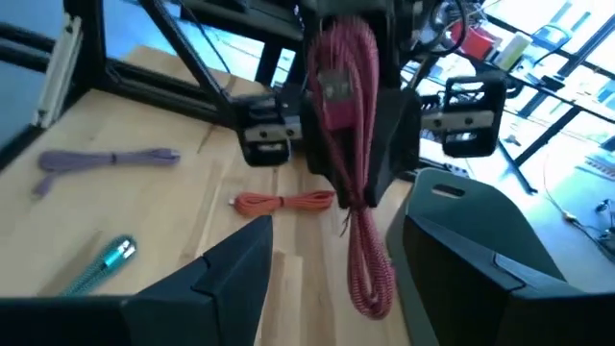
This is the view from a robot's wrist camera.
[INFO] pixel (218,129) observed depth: 21 in
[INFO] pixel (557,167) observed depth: 131 in
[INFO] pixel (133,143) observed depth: 17 in
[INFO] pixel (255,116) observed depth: 9 in
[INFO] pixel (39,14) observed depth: 22 in
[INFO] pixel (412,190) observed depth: 17 in
